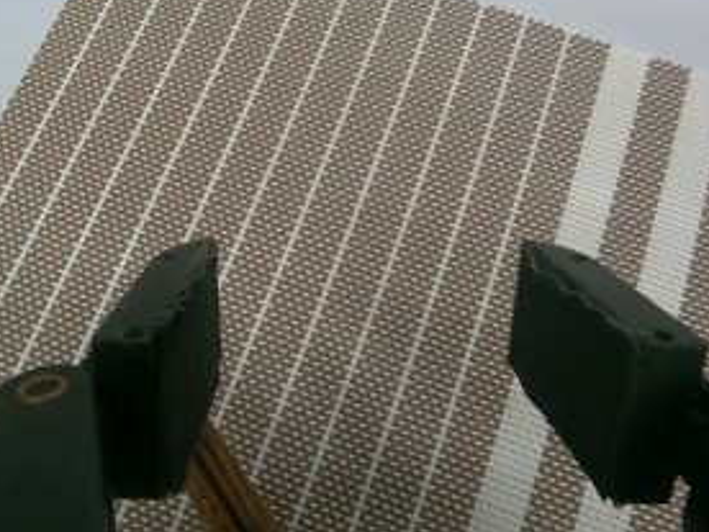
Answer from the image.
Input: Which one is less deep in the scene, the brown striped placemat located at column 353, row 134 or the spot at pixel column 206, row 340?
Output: The spot at pixel column 206, row 340.
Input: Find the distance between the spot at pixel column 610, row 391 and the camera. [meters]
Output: 0.075 m.
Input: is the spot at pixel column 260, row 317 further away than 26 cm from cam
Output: No.
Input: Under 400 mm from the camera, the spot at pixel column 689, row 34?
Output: Yes.
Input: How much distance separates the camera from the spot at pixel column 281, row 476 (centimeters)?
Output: 13.1 cm.
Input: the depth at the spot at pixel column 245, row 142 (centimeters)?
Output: 14.8 cm.
